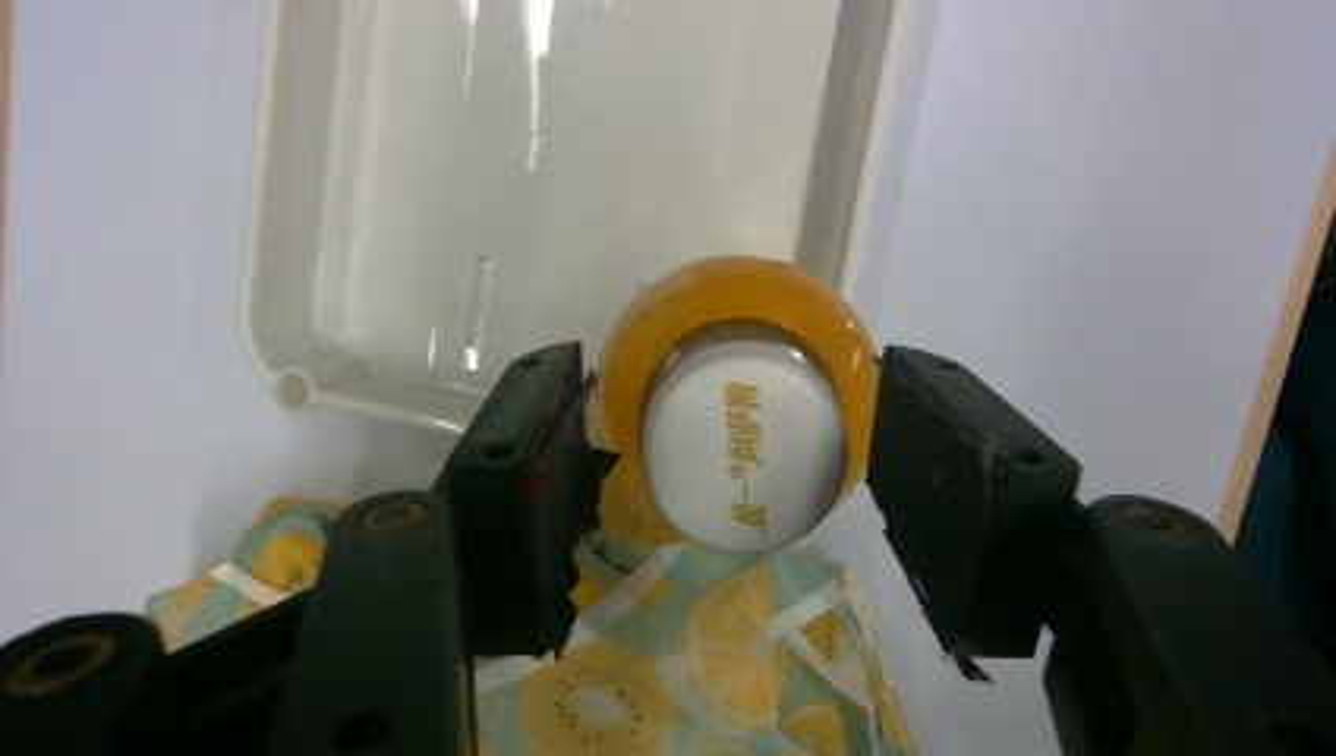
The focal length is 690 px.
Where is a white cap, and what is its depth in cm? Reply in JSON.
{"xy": [745, 426], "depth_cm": 9.4}
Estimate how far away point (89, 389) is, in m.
0.290
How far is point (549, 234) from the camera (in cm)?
25.9
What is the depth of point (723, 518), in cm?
9.8
